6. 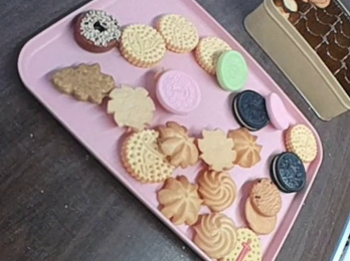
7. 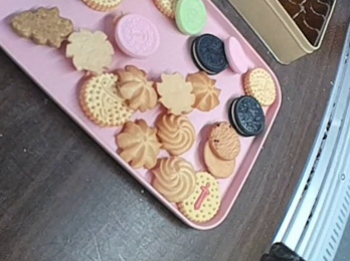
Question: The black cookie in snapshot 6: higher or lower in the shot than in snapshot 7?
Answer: lower

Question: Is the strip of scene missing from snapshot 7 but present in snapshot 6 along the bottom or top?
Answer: top

